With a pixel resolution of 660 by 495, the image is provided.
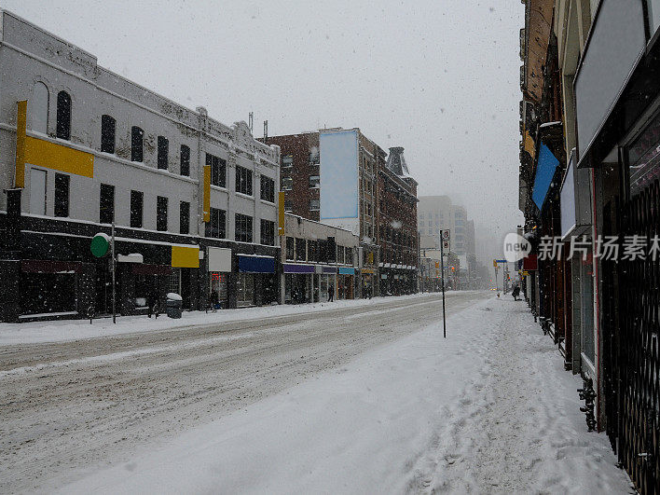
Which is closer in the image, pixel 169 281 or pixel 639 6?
pixel 639 6

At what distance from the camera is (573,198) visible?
6.06 metres

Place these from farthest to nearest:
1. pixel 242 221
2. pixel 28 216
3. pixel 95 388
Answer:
pixel 242 221, pixel 28 216, pixel 95 388

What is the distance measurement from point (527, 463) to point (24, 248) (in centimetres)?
2162

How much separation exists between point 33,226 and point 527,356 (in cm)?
1990

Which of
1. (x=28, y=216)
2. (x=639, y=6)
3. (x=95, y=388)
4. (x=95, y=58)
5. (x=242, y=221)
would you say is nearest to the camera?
(x=639, y=6)

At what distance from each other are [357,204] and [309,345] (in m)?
47.4

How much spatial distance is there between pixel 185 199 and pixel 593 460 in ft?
94.5

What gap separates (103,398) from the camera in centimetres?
683

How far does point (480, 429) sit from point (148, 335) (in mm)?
13220

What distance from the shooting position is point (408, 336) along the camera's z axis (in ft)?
46.8

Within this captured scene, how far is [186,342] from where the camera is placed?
13570 mm

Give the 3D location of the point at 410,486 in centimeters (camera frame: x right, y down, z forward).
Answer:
(65, 192, 391)

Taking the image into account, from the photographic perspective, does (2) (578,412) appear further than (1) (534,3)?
No

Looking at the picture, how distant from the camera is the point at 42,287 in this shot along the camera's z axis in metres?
21.5

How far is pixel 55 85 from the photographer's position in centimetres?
2227

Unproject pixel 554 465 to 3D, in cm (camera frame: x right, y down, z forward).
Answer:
(201, 196, 435)

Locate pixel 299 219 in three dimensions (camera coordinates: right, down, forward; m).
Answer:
(-2.76, -2.55, 44.61)

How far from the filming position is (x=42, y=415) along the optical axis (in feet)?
19.6

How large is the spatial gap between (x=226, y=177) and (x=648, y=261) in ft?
109

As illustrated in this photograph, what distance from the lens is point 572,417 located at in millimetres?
5784

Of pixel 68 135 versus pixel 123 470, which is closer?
pixel 123 470

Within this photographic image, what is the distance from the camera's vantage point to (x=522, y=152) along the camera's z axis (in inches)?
1055
